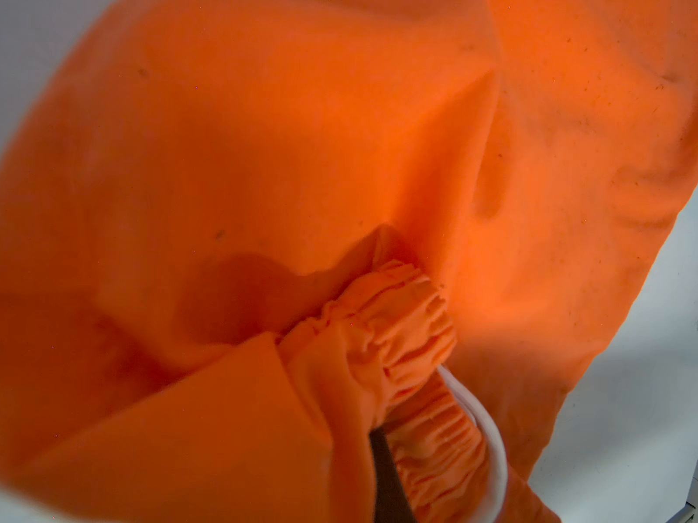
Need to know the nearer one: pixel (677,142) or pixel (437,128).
Pixel (437,128).
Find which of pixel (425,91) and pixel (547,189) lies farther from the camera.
Pixel (547,189).
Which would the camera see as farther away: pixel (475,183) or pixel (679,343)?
Pixel (679,343).
